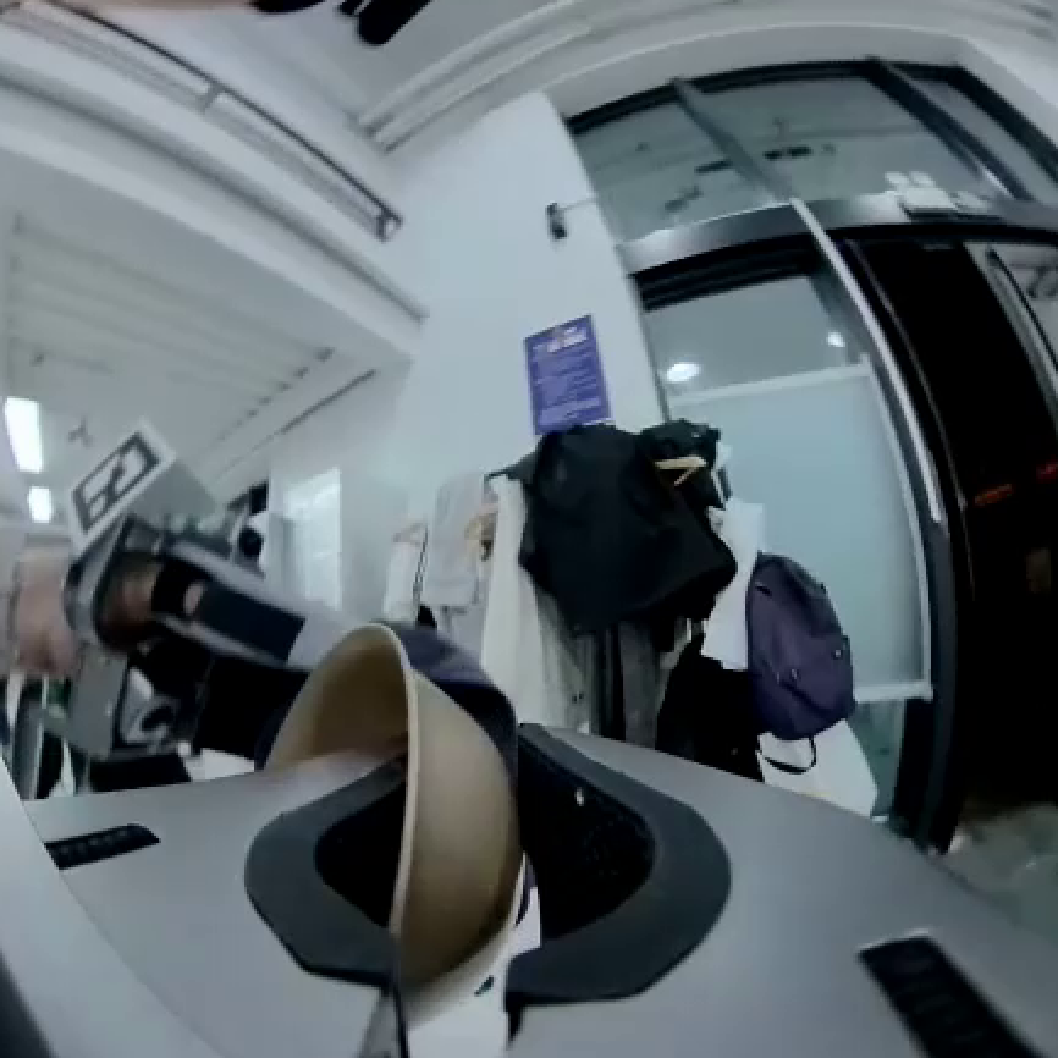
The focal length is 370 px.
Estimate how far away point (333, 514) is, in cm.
134.8
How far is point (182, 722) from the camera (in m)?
0.14
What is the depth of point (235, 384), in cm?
197.7
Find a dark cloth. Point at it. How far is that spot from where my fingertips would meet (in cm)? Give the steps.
Where the fingertips would meet: at (473, 724), depth ≈ 10.7 cm
Dark cloth: at (616, 546), depth ≈ 74.1 cm
Ahead = object depth - fingertip depth = 74.1 - 10.7 = 63.4 cm
Right of the fingertips ≈ 25.6 cm
Down from the fingertips ≈ -6.2 cm
Total distance = √(ahead² + right² + down²) = √(63.4² + 25.6² + (-6.2)²) = 68.7 cm
